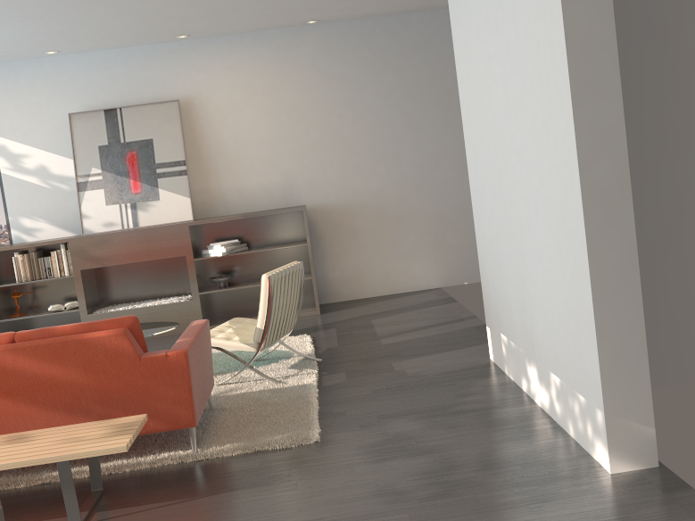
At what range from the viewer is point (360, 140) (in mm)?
8965

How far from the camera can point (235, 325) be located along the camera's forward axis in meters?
6.21

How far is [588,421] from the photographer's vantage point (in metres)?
3.70

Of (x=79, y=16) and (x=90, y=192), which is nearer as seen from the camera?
(x=79, y=16)

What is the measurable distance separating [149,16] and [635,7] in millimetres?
4688

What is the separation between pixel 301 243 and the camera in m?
8.58

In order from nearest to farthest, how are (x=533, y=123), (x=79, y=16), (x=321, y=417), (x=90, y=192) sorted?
(x=533, y=123) → (x=321, y=417) → (x=79, y=16) → (x=90, y=192)

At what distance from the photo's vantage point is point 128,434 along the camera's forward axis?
382 cm

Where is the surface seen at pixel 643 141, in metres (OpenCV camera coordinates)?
(1.66, -0.67, 4.41)

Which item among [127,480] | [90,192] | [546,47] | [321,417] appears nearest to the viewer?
[546,47]

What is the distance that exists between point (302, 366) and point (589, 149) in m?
3.33

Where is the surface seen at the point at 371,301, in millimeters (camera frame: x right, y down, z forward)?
(269, 462, 8836)

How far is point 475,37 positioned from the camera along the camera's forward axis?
4.83 m

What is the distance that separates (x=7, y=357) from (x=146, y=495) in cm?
104

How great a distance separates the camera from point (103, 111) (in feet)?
28.4

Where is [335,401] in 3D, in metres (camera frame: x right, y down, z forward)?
(-0.08, 0.92, 5.16)

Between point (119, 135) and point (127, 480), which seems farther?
point (119, 135)

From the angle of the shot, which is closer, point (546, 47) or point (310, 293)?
point (546, 47)

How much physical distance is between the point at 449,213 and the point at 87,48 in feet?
14.4

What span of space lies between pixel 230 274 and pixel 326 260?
3.60 feet

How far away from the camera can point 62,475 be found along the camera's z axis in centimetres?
366

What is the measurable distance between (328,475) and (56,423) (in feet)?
5.05

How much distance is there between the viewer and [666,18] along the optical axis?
4.34 meters
